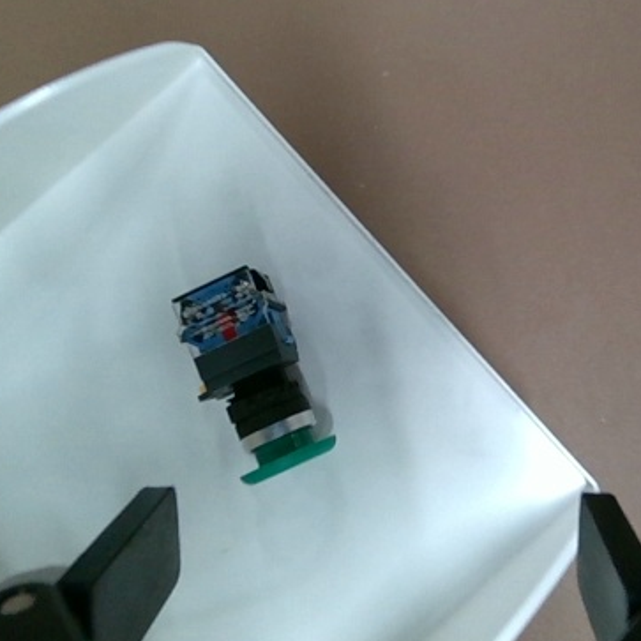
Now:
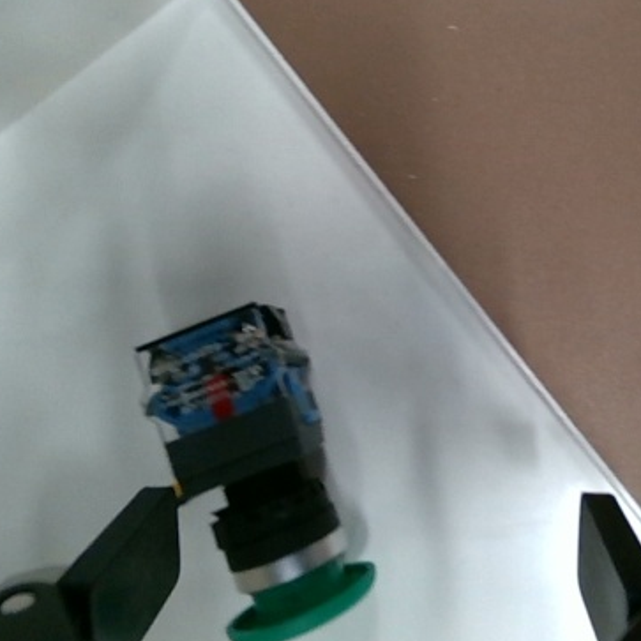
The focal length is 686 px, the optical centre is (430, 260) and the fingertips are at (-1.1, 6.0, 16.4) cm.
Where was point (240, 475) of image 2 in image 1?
[243, 375]
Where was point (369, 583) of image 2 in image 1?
[332, 444]
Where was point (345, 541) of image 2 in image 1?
[313, 418]
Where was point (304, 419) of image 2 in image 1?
[283, 340]
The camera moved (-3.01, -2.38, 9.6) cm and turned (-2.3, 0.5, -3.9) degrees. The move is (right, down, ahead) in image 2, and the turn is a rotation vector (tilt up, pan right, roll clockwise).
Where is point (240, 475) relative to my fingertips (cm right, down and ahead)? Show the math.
Match in image 1: (243, 375)
Lens distortion: small
With the camera's turn undone = (243, 375) rotated by (2.3, -0.5, 3.9) degrees = (231, 334)
Shift in y = 334 - 475 = -141 px
Pixels from centre = 334 - 260 = 74 px
Depth = (focal length * move down - pixels from centre * move ahead) / shift = (686 * (-2.38) - 74 * 9.6) / (-141) = (-1632.68 - 710.4) / (-141) = -2343.08 / (-141) = 16.6 cm
Right of the camera = (x - centre x) * depth / focal length = (240 - 430) * 16.6 / 686 = -4.6 cm
Down from the camera = (y - centre y) * depth / focal length = (475 - 260) * 16.6 / 686 = 5.2 cm
From the fingertips = (right, down, depth) - fingertips = (-4.6, 5.2, 16.6) - (-1.1, 6.0, 16.4) = (-3.5, -0.8, 0.2) cm
Between the fingers? maybe
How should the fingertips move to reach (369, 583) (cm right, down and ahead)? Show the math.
Match in image 1: (332, 444)
Lens distortion: small
With the camera's turn undone = (332, 444) rotated by (2.3, -0.5, 3.9) degrees = (316, 408)
Shift in y = 408 - 583 = -175 px
Pixels from centre = 408 - 260 = 148 px
Depth = (focal length * move down - pixels from centre * move ahead) / shift = (686 * (-2.38) - 148 * 9.6) / (-175) = (-1632.68 - 1420.8) / (-175) = -3053.48 / (-175) = 17.4 cm
Right of the camera = (x - centre x) * depth / focal length = (369 - 430) * 17.4 / 686 = -1.5 cm
Down from the camera = (y - centre y) * depth / focal length = (583 - 260) * 17.4 / 686 = 8.2 cm
From the fingertips = (right, down, depth) - fingertips = (-1.5, 8.2, 17.4) - (-1.1, 6.0, 16.4) = (-0.4, 2.2, 1.0) cm
Between the fingers? no
